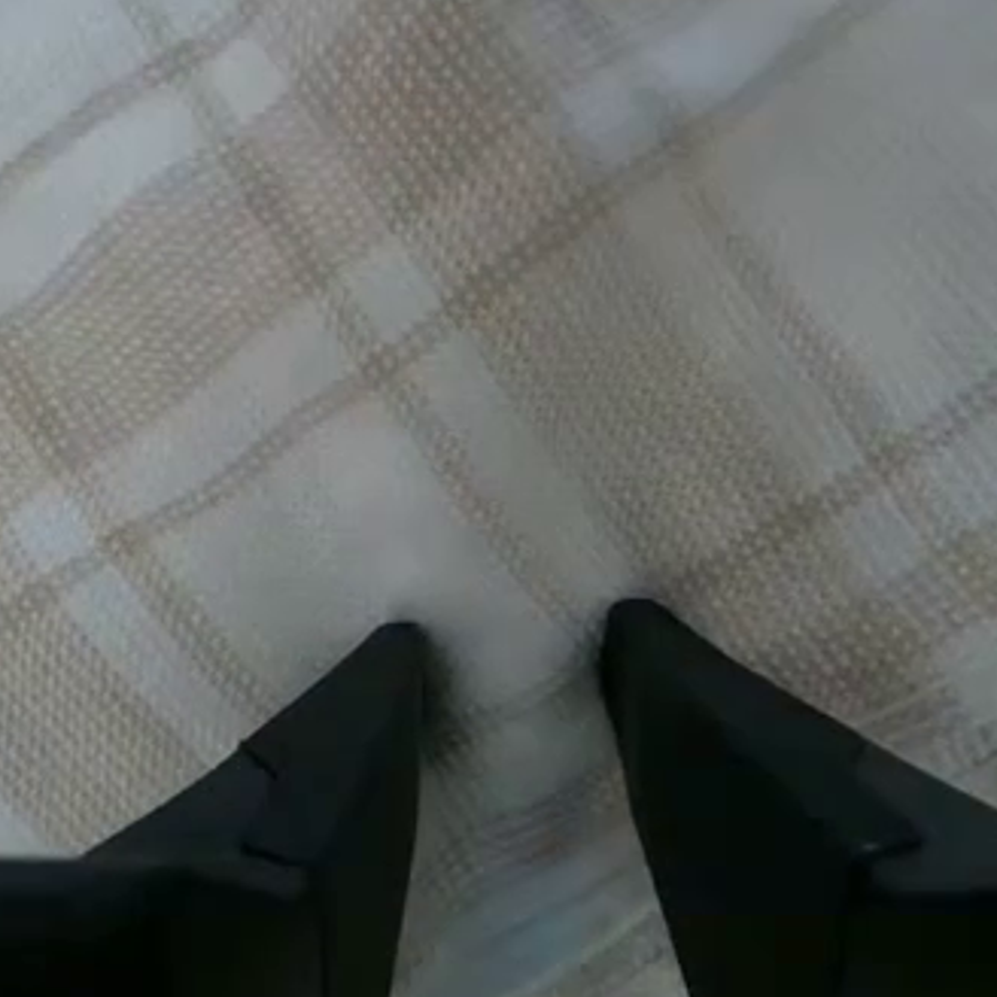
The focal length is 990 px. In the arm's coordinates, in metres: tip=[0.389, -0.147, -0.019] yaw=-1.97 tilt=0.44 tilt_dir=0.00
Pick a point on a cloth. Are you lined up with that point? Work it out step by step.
Cloth: at (466, 399)
Spot straight below the gripper: (534, 671)
Gap right in the picture ≈ -0.006 m
Gap up in the picture ≈ 0.030 m
Picture right, in the arm's axes = (cos(yaw), sin(yaw)) = (cos(-1.97), sin(-1.97)) = (-0.389, -0.921)
Picture up, in the arm's axes = (-sin(yaw), cos(yaw)) = (0.921, -0.389)
Move = gap right * picture right + gap up * picture up = -0.006 * (-0.389, -0.921) + 0.030 * (0.921, -0.389) = (0.030, -0.006) m
New position = tip + move = (0.389, -0.147) + (0.030, -0.006) = (0.419, -0.153) m
Distance to move = sqrt(0.030^2 + (-0.006)^2) = 0.031 m
Lined up (within 0.02 m)? 0.031 >= 0.02, so no
